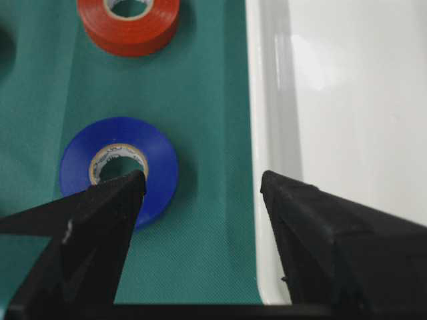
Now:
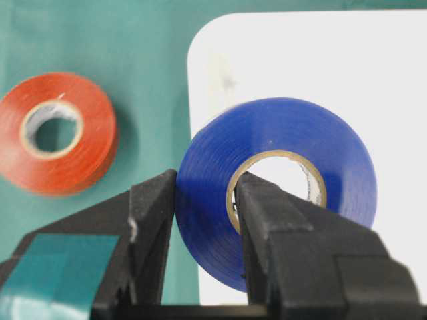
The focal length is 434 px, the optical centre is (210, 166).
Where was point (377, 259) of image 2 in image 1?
on the gripper
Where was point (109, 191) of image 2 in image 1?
[171, 57]
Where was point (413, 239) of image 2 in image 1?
[425, 115]
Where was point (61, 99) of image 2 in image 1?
out of view
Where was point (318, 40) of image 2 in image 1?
out of view
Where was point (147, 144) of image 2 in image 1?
[204, 25]
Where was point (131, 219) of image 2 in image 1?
on the gripper
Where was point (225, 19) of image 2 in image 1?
out of view
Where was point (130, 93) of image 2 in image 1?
out of view
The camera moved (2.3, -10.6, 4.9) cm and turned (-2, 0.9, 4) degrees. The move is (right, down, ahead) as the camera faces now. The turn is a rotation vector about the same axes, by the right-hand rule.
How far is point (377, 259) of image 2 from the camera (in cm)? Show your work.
Same point in image 1: it moves with the camera, so can't triangulate
Depth ≈ 8.0 cm
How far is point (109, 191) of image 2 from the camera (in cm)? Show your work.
Same point in image 1: (171, 57)
Lens distortion: small
Corrected for the turn = (171, 57) rotated by (2, -0.9, -4) degrees = (156, 44)
Parallax in y = 44 - 191 = -147 px
Pixels from centre = 44 - 166 = -122 px
Depth = (focal length × move down - pixels from centre × move ahead) / parallax = (434 × (-10.6) - (-122) × 4.9) / (-147) = (-4600.4 - (-597.8)) / (-147) = -4002.6 / (-147) = 27.2 cm
